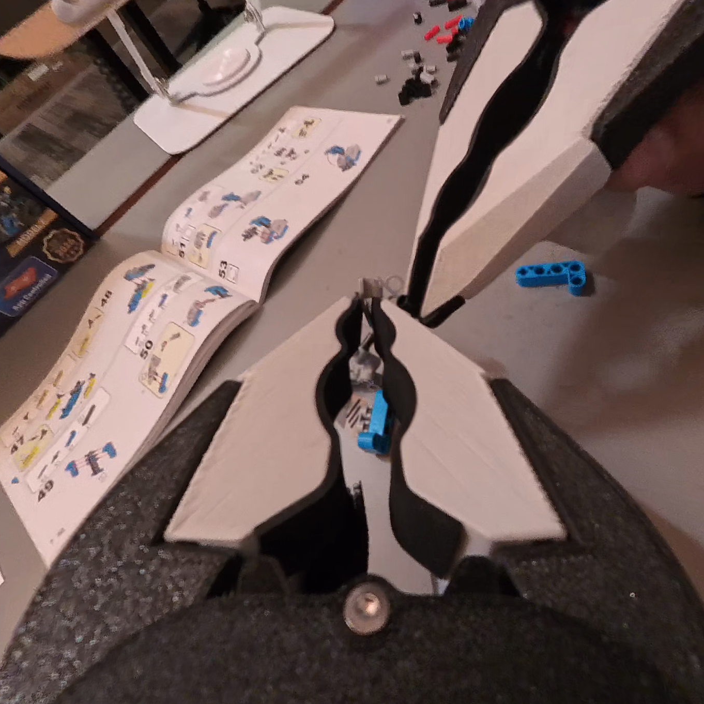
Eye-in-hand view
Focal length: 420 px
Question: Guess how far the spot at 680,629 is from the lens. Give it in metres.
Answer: About 0.052m

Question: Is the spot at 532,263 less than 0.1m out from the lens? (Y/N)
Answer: N

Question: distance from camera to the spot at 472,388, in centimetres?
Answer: About 9.1cm

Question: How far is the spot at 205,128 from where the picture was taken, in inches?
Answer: About 16.5in

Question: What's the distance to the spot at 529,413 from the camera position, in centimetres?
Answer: About 8.5cm

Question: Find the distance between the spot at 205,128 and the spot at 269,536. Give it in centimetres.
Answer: About 45.4cm

